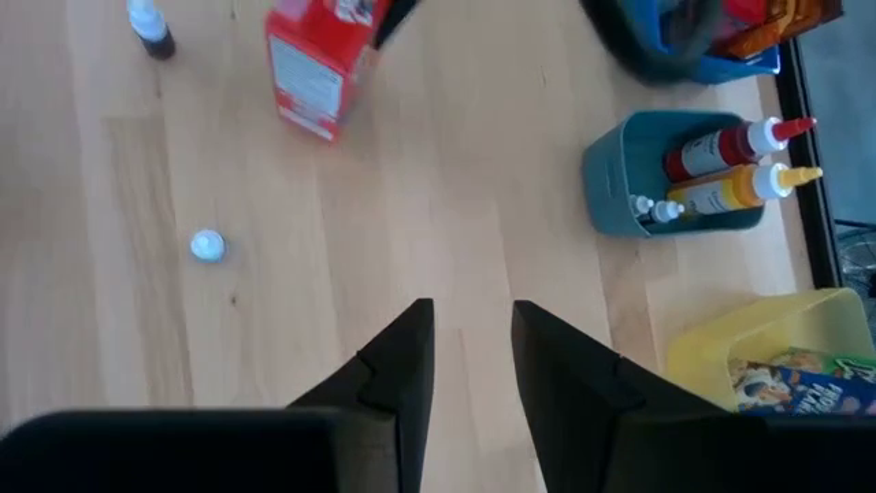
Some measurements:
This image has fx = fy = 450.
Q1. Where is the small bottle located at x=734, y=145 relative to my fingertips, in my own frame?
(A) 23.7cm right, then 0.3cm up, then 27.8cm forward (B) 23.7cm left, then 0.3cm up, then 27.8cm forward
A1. A

